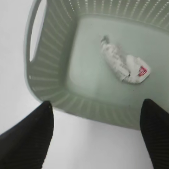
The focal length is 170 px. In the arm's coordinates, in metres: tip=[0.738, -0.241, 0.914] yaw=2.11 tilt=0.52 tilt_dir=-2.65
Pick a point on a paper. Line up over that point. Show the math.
Paper: pixel (122, 65)
Where the gripper would land: (94, 105)
Error right in the image ~ 0.036 m
Error up in the image ~ 0.050 m
Image right, in the arm's axes = (cos(yaw), sin(yaw)) = (cos(2.11), sin(2.11)) = (-0.513, 0.858)
Image up, in the arm's axes = (-sin(yaw), cos(yaw)) = (-0.858, -0.513)
Move = error right * image right + error up * image up = 0.036 * (-0.513, 0.858) + 0.050 * (-0.858, -0.513) = (-0.061, 0.005) m
Goal = tip + move = (0.738, -0.241) + (-0.061, 0.005) = (0.677, -0.236) m
Distance to move = sqrt((-0.061)**2 + 0.005**2) = 0.061 m
Lined up before the move (within 0.02 m)? 0.061 >= 0.02, so no
